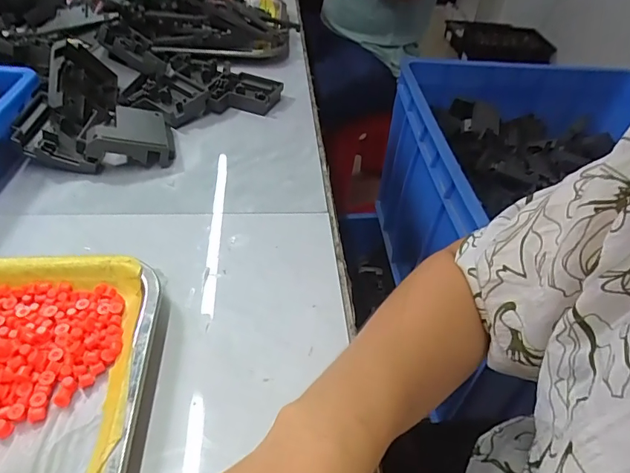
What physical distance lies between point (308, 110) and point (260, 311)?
0.322 metres

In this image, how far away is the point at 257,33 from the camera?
2.204ft

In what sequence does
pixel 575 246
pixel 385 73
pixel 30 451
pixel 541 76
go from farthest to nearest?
pixel 385 73, pixel 541 76, pixel 30 451, pixel 575 246

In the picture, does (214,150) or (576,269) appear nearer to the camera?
(576,269)

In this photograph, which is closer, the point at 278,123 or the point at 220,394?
the point at 220,394

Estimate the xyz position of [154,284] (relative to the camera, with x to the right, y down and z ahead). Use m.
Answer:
(-0.115, 0.034, 0.327)

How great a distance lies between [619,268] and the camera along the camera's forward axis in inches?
7.66

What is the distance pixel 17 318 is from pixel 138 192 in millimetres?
162

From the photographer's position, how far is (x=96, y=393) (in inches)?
11.09

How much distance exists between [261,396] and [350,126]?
1.177 m

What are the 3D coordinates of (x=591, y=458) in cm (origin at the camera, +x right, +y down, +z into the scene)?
(10.9, 8.7, 17.9)

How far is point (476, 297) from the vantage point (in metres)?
0.296

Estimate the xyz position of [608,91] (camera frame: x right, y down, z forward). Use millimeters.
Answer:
(604, -299, 938)

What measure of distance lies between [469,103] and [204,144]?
61.6 cm

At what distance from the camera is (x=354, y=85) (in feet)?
3.869

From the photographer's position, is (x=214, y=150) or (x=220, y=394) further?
(x=214, y=150)

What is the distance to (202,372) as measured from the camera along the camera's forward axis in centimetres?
30.2

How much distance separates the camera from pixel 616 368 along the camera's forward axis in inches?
7.16

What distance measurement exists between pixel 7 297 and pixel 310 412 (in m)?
0.247

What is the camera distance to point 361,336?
269 mm

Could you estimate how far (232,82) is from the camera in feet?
1.916

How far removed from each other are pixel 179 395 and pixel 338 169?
1358 mm

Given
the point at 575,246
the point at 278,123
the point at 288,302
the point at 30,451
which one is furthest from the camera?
the point at 278,123
